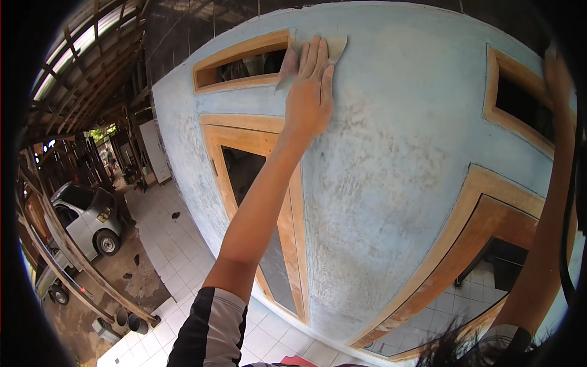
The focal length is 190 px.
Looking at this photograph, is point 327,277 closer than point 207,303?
No

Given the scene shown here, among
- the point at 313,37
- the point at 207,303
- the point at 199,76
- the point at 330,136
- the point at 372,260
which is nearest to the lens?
the point at 207,303

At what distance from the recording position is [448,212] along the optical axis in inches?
10.57

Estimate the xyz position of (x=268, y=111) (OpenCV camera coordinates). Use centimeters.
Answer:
(-8.2, -17.6, 40.6)

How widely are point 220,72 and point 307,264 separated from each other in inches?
32.94

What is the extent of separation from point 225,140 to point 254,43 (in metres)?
0.334

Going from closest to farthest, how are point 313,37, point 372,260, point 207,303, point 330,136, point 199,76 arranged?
1. point 207,303
2. point 313,37
3. point 330,136
4. point 372,260
5. point 199,76

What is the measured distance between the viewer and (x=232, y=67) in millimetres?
587

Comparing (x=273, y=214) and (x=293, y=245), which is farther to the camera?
(x=293, y=245)

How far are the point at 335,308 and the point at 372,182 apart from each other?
694 mm

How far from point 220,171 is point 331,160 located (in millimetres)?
508

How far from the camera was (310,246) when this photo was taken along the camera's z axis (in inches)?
23.24

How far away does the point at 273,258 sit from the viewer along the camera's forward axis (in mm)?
842

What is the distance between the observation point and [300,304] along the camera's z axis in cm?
101.0

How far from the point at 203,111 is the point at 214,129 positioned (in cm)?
9.7

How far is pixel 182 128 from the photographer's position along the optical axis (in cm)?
76.1

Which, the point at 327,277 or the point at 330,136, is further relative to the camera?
the point at 327,277

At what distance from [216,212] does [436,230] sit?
104.6cm

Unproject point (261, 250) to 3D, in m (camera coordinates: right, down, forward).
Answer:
(-0.077, 0.113, 0.323)

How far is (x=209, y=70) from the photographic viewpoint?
0.526 metres

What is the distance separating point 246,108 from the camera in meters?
0.440

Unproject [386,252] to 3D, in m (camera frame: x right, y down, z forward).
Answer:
(0.198, 0.156, 0.404)

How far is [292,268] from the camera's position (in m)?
0.761
